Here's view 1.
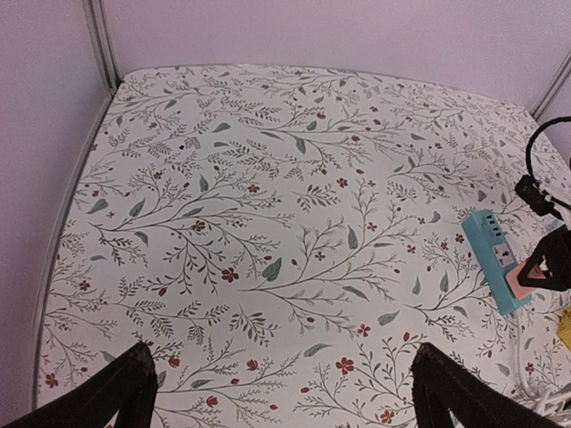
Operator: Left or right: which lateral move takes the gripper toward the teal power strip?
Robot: right
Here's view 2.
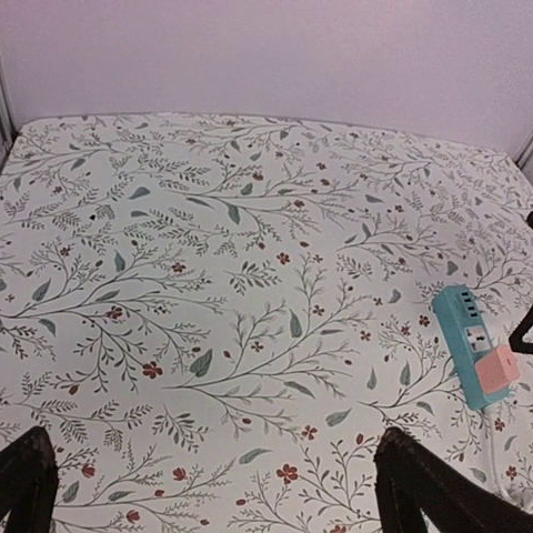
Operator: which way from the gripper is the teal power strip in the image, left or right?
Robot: right
